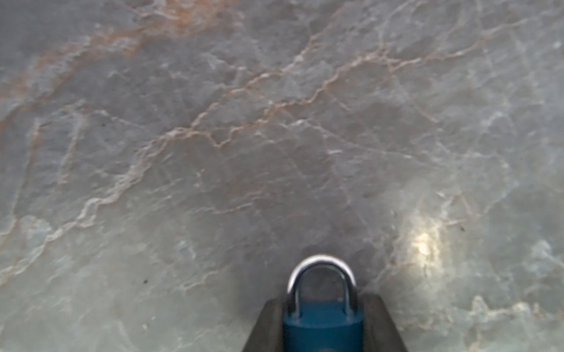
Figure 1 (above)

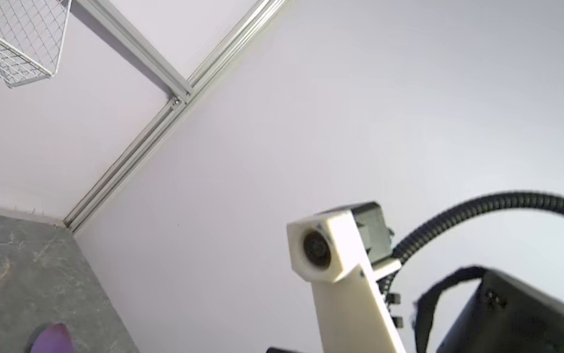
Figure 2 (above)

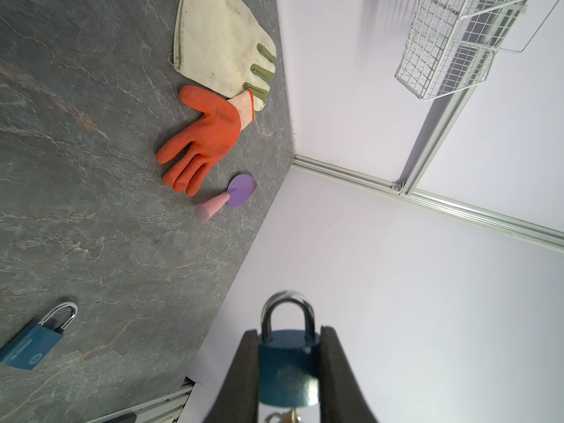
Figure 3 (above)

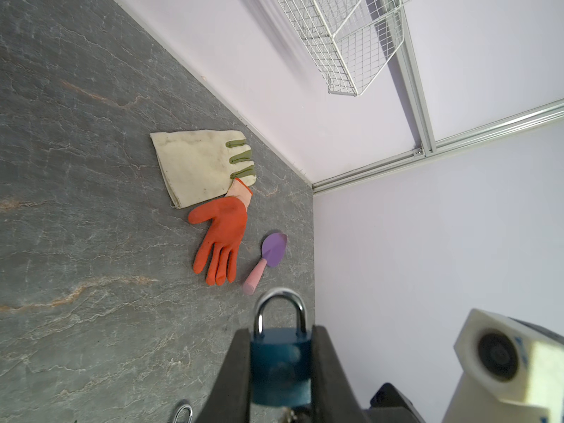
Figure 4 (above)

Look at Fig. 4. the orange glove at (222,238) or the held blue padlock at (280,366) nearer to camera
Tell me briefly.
the held blue padlock
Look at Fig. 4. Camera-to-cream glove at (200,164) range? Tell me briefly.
Depth: 464 mm.
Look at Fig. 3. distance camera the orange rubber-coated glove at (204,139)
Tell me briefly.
Maybe 360 mm.
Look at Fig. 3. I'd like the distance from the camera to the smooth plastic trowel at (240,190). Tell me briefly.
About 536 mm.
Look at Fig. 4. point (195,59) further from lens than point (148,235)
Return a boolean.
true
